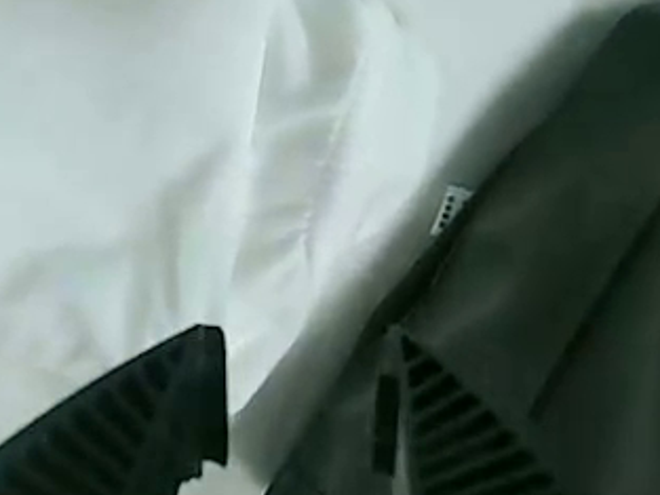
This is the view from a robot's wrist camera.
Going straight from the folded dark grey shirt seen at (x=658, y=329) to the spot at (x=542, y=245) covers 3.4 cm.
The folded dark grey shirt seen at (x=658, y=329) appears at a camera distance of 22.5 cm.
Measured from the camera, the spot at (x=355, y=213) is 22.3 cm away.
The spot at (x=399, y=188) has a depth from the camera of 22.5 cm.
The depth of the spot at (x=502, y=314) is 22.1 cm.
